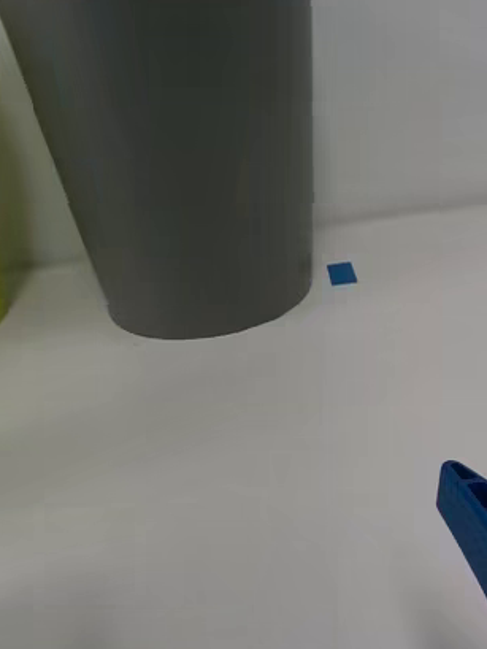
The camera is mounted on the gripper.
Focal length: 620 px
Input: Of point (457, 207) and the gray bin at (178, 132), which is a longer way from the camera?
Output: Point (457, 207) is the more distant one.
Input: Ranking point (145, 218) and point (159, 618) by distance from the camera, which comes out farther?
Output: The more distant is point (145, 218).
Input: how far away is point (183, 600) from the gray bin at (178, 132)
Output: The distance is about 232mm.
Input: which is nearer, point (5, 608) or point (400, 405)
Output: The nearer one is point (5, 608).
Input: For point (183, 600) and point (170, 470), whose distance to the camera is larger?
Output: Point (170, 470), it's more distant.
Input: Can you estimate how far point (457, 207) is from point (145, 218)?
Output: 316mm
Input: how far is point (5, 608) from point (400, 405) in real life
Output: 203mm
